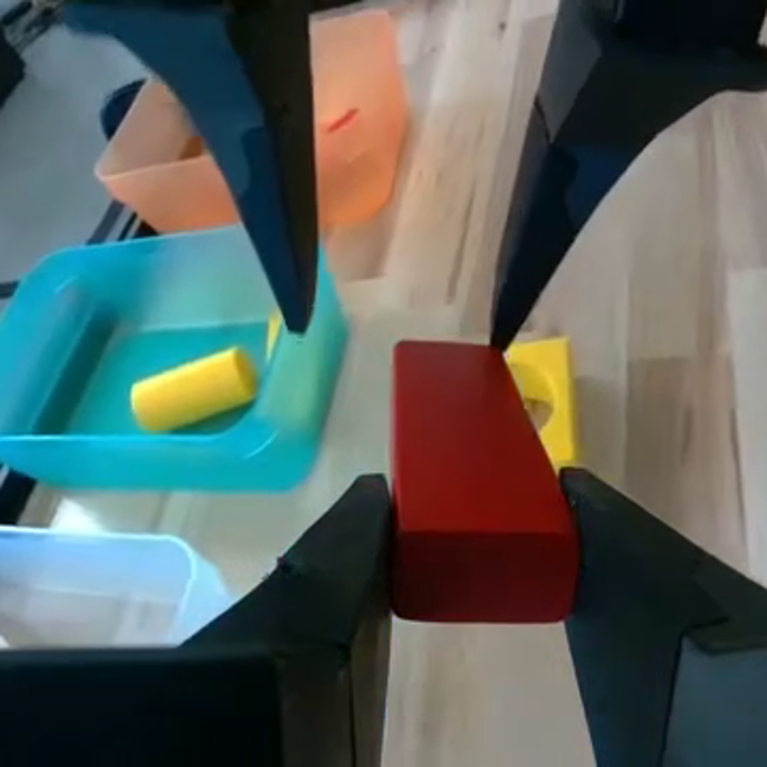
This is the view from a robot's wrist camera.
- Need the yellow cylinder at <199, 390>'s length. In cm, please.
- 6.5 centimetres.
- Hey, how wide's the yellow cylinder at <199, 390>? In cm, please.
- 3.0 centimetres.
- Which one is closer to the lens, the red bar block at <486, 544> or the yellow block at <540, 358>, in this image?
- The red bar block.
